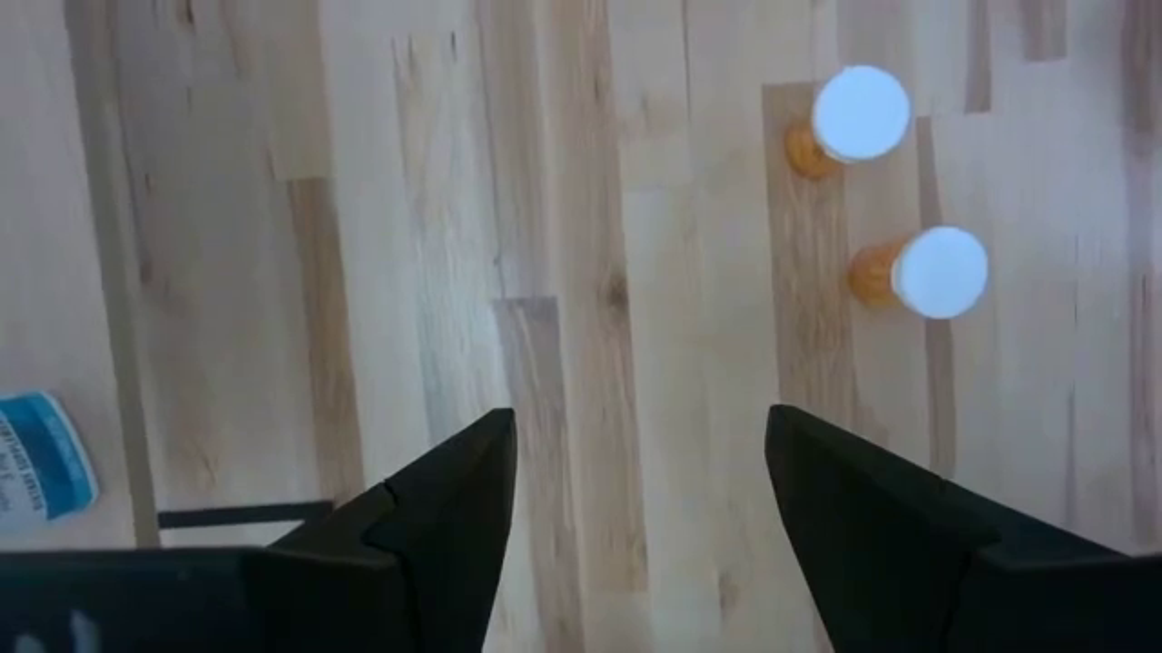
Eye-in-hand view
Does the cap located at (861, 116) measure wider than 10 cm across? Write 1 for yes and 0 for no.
0
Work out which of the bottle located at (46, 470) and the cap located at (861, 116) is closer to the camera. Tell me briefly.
The bottle.
